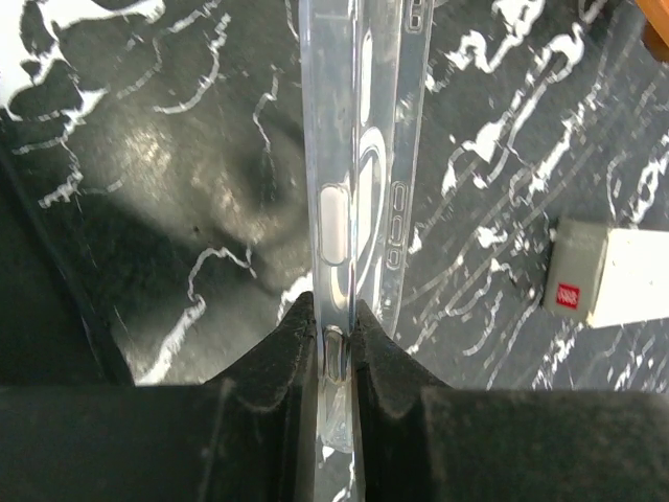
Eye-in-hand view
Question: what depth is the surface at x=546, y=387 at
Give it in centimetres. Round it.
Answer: That's 29 cm.

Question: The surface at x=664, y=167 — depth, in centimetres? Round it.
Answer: 30 cm or so.

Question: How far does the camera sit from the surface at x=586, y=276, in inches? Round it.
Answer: Roughly 9 in from the viewpoint.

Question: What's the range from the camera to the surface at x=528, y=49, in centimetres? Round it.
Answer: Close to 22 cm.

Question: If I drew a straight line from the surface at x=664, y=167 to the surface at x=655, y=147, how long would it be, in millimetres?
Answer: Straight line: 20 mm.

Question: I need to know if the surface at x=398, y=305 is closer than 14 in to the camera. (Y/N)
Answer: Y

